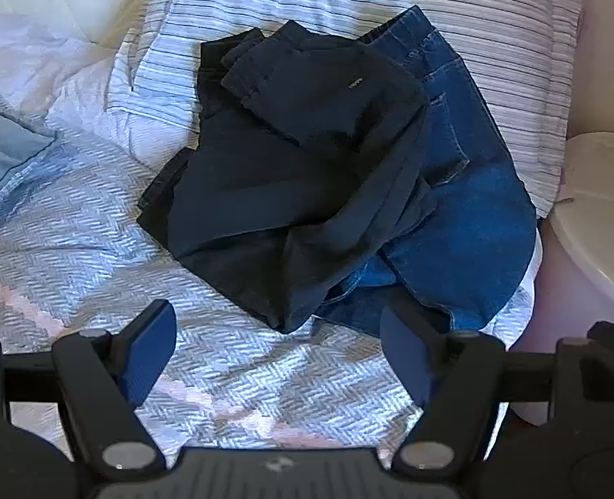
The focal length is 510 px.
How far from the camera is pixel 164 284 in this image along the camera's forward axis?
61.0 cm

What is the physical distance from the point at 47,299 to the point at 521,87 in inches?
27.93

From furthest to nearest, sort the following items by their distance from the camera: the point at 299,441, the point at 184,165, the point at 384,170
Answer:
the point at 184,165, the point at 384,170, the point at 299,441

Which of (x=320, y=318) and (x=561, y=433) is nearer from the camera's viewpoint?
(x=561, y=433)

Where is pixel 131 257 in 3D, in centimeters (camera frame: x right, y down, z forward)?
(-22.5, 1.3, 63.3)

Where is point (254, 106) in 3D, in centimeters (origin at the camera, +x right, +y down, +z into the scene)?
(-6.8, -18.6, 64.8)

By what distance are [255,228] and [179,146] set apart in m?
0.204

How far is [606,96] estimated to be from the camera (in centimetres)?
91.3

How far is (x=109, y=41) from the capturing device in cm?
90.0

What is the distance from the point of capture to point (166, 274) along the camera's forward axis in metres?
0.621

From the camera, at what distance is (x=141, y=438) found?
0.070 metres

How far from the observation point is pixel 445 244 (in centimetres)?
59.4

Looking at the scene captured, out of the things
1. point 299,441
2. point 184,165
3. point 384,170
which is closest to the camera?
point 299,441

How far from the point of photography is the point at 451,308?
52.5 cm

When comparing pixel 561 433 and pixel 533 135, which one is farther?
pixel 533 135

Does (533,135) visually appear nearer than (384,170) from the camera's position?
No

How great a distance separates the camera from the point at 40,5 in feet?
3.048

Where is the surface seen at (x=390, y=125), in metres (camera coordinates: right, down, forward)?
(0.101, -0.147, 0.598)

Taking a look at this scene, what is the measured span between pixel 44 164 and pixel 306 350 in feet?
1.496

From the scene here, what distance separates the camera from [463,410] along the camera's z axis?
0.078 metres

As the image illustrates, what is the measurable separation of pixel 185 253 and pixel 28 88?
45.8 centimetres

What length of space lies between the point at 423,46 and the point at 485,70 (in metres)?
0.112

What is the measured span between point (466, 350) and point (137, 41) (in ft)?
2.635
